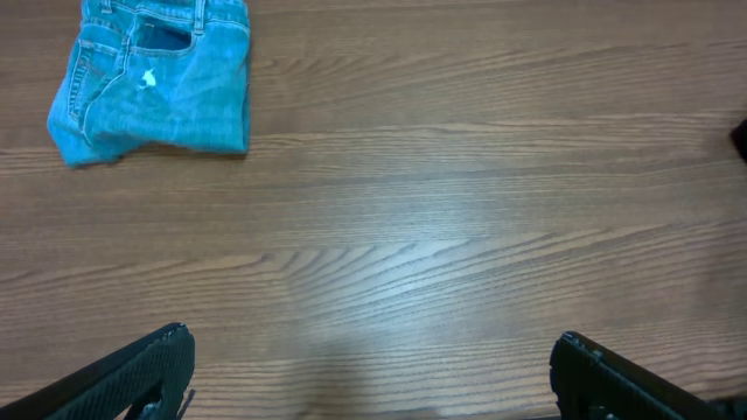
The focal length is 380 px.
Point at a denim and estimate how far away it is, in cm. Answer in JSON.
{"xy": [154, 86], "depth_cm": 47.9}
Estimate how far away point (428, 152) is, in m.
0.51
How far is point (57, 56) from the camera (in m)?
0.53
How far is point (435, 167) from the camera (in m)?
0.50
